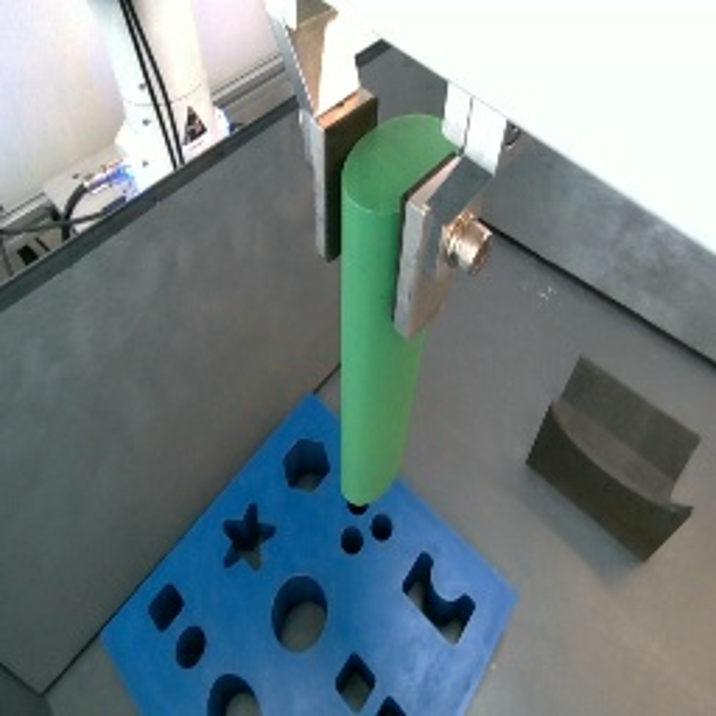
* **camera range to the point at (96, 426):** 38 centimetres
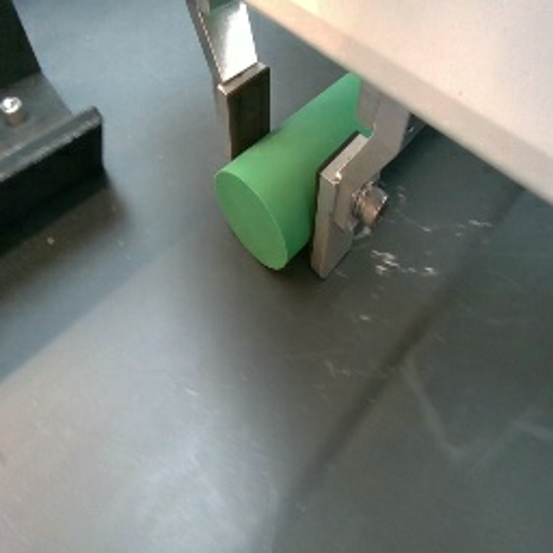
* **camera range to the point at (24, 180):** 12 centimetres
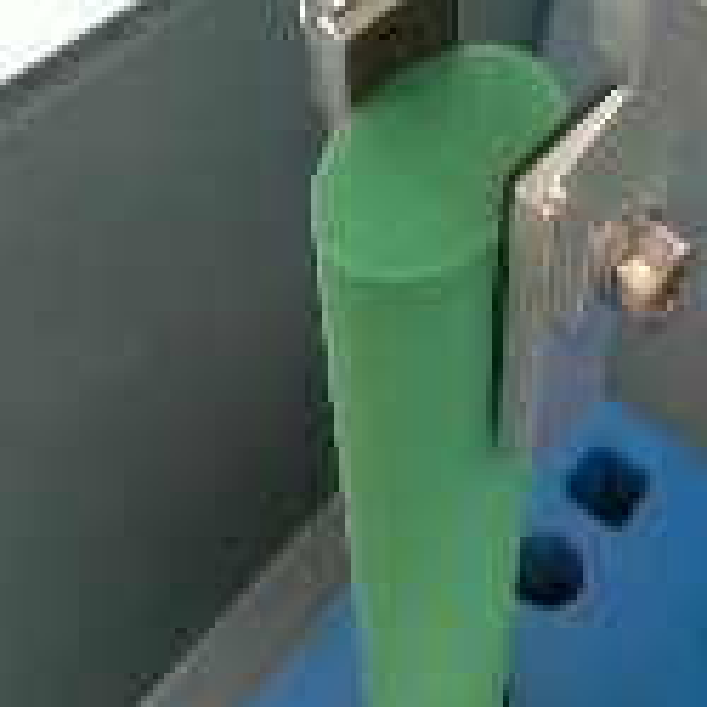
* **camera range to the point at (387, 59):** 14 centimetres
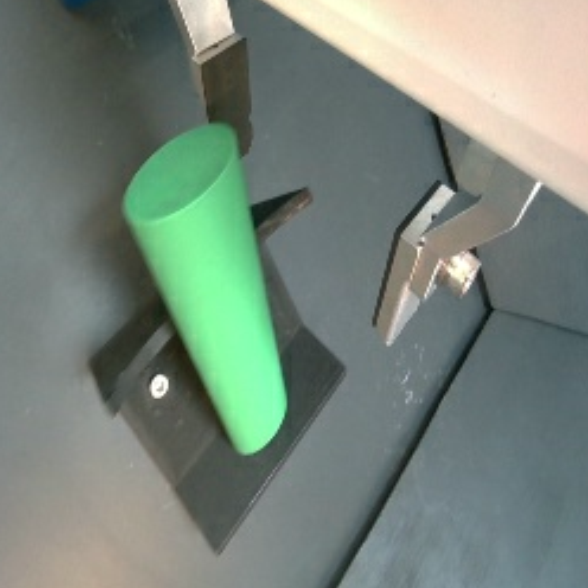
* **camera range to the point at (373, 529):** 31 centimetres
